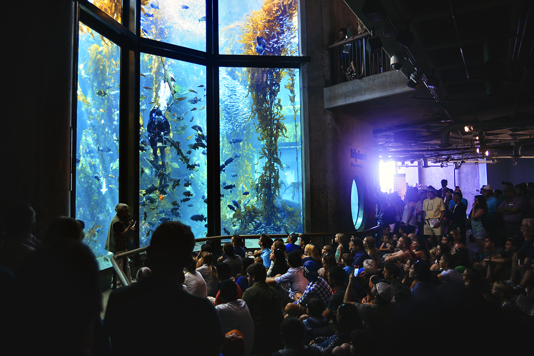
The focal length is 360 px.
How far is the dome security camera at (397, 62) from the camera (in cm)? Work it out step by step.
Endpoints: (397, 53), (397, 70)
True size ≈ 29.3 cm
Apparent size = 70 − 53 = 17 px
Depth = focal length × true size ÷ apparent size = 360 × 29.3 ÷ 17 = 620.5 cm
